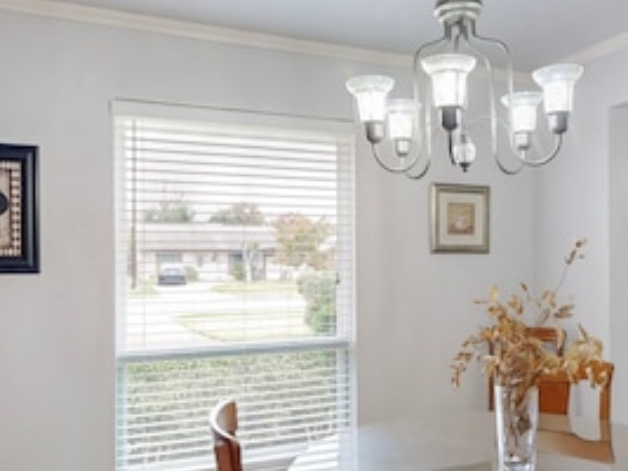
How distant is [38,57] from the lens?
3026 millimetres

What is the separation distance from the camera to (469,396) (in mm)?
3661

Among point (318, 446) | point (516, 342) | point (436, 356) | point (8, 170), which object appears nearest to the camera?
point (516, 342)

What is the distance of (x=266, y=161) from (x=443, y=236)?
1036 millimetres

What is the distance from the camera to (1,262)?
9.64 ft

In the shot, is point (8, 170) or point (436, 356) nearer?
point (8, 170)

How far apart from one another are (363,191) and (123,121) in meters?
1.18

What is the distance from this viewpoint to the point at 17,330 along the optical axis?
296 cm

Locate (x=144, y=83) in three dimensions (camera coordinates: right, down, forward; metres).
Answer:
(-0.74, -0.68, 3.16)

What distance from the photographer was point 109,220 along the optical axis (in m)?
3.09

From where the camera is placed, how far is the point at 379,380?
3.48 meters

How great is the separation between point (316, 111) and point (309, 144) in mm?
167

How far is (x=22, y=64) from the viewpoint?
300 centimetres

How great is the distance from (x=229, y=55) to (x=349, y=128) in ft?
2.21

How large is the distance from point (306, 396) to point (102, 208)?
1.32 meters

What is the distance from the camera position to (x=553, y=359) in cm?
163

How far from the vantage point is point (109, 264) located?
10.1 ft

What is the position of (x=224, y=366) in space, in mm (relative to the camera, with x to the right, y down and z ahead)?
(-407, 623, 3248)

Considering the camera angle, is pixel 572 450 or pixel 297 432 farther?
pixel 297 432

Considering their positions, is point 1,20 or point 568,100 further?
point 1,20

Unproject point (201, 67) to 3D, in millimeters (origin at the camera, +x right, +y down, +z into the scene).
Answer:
(-504, -777, 3248)

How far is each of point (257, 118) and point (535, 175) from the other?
5.47 feet

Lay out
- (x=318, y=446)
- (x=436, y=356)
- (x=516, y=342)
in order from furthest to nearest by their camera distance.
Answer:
1. (x=436, y=356)
2. (x=318, y=446)
3. (x=516, y=342)
